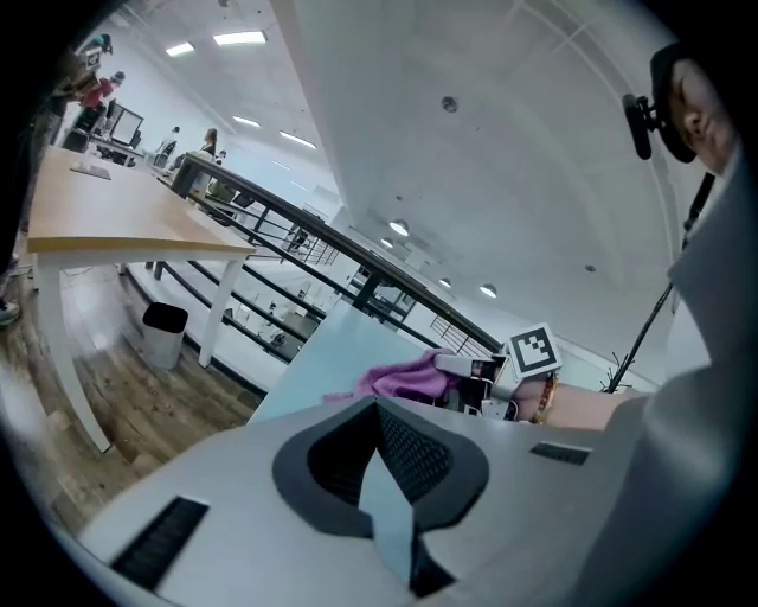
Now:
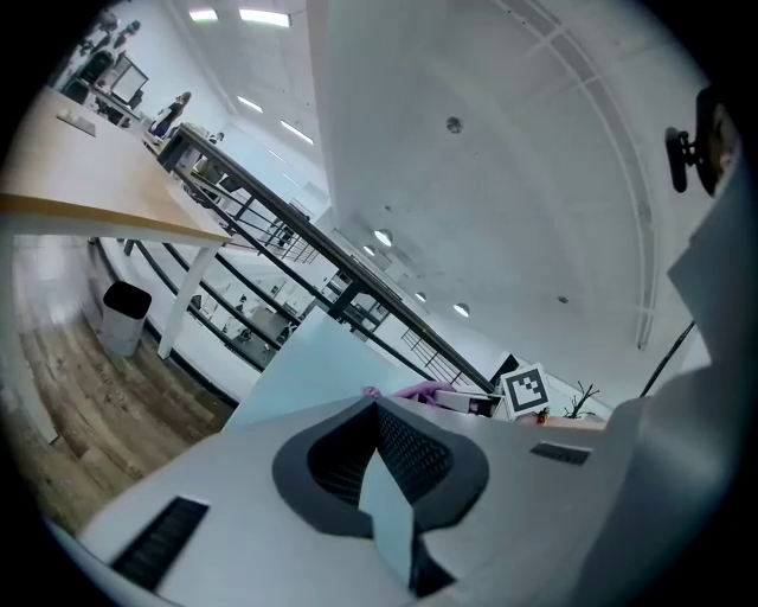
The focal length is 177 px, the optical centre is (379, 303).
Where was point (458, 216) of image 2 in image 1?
[472, 195]
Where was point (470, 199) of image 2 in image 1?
[481, 176]
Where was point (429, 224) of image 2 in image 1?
[443, 207]
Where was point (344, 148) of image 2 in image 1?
[345, 147]
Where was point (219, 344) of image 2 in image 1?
[257, 348]
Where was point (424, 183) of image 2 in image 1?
[431, 166]
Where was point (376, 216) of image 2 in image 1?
[389, 208]
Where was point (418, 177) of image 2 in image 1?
[424, 161]
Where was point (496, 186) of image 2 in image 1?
[505, 158]
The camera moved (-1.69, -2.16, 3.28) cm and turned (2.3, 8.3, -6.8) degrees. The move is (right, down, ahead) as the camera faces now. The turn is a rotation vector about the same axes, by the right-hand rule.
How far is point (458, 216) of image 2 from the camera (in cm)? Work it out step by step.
Match in image 1: (472, 195)
Lens distortion: too large to triangulate
Depth by eye ~ 324.2 cm
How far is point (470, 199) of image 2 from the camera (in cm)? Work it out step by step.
Match in image 1: (481, 176)
Lens distortion: too large to triangulate
Depth by eye ~ 274.8 cm
